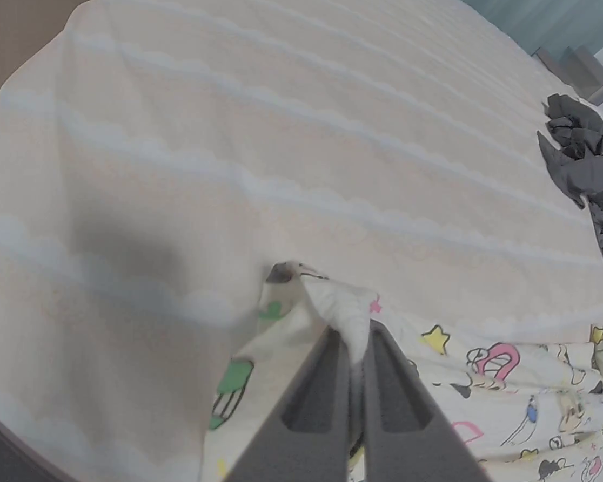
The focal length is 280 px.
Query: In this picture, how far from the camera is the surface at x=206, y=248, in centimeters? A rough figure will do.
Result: Looks like 15 cm.
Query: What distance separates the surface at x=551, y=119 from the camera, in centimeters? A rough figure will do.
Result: Approximately 47 cm.
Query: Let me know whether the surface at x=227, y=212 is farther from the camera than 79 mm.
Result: Yes
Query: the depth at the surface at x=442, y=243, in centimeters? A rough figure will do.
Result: 20 cm from the camera.
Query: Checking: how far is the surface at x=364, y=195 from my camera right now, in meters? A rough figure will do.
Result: Depth: 0.19 m.
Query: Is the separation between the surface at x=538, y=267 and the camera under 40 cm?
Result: Yes
